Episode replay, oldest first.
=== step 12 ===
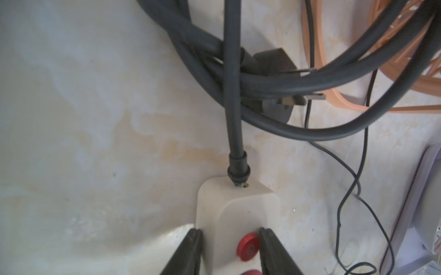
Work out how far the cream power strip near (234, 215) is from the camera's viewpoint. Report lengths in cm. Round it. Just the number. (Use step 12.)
8

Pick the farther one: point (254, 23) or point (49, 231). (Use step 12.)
point (254, 23)

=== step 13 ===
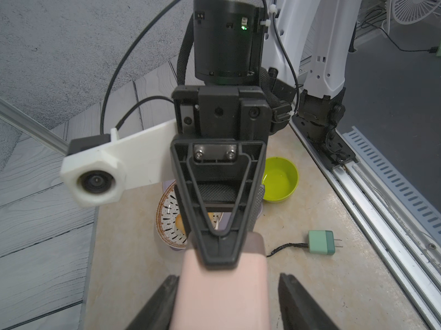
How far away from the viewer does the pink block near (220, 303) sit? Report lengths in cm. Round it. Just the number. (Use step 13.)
7

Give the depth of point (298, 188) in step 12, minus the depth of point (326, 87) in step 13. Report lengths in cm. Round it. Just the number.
-21

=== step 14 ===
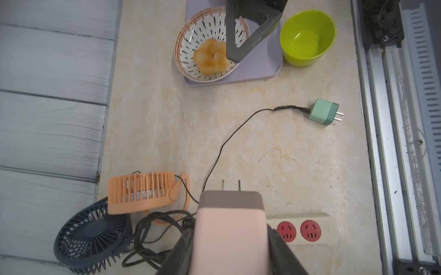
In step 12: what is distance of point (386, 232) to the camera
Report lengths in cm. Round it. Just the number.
27

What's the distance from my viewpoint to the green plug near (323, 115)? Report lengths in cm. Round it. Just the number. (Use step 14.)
32

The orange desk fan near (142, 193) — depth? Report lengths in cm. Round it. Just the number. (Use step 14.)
28

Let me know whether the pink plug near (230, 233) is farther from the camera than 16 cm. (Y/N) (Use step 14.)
N

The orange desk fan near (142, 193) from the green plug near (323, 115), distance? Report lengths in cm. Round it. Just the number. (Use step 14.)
38

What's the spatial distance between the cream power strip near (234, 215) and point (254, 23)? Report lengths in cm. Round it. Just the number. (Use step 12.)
10

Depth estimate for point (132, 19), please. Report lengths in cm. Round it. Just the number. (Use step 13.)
49

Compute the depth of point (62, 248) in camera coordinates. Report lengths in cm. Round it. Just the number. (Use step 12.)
7

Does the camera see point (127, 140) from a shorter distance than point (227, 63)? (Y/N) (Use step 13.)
Y

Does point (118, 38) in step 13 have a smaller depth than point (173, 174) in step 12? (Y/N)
N

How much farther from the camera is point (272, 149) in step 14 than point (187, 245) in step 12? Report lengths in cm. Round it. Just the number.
28

